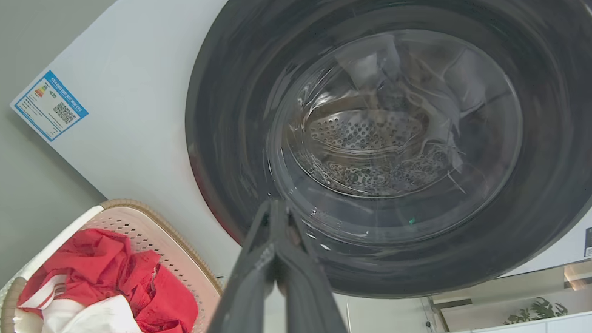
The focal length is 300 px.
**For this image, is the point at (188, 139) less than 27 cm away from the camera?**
no

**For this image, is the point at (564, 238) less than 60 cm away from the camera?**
yes

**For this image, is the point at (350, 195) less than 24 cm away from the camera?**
no

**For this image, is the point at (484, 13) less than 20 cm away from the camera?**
no

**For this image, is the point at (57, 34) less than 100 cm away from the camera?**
yes

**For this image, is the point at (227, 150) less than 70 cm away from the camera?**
yes

